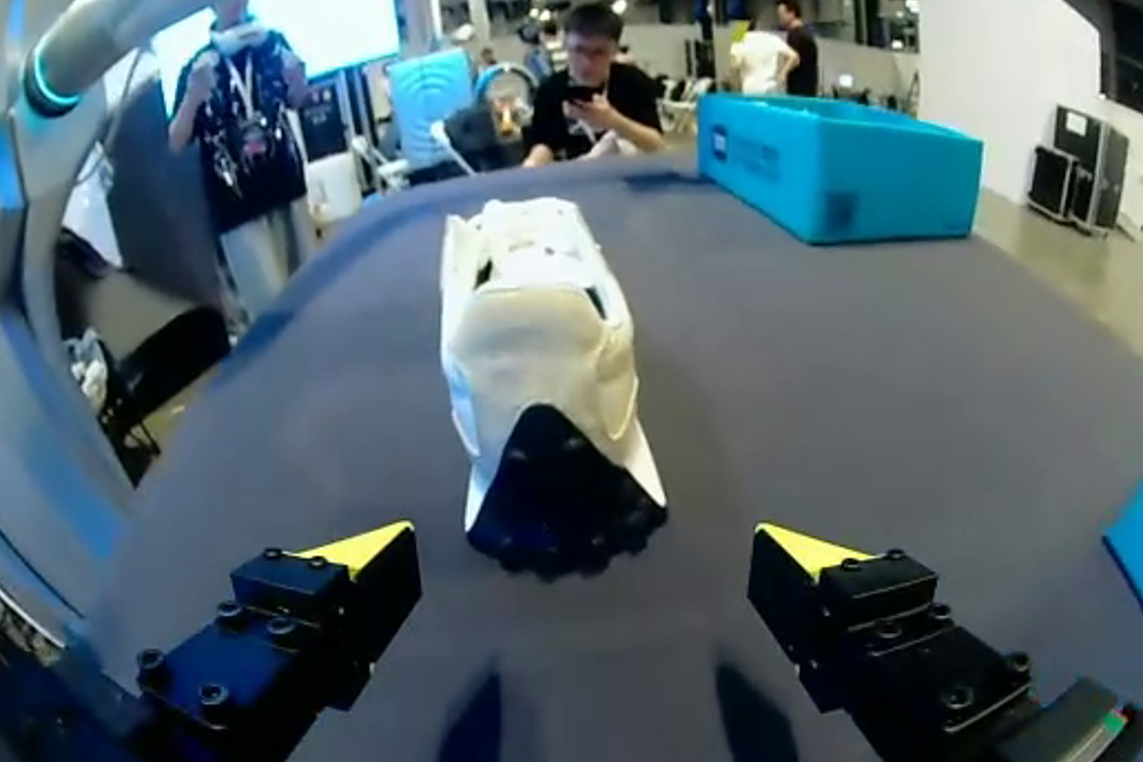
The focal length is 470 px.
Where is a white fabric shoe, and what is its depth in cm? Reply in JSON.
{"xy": [539, 328], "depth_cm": 15.0}
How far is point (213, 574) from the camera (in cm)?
18.3
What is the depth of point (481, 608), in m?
0.178
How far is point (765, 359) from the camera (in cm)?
30.0
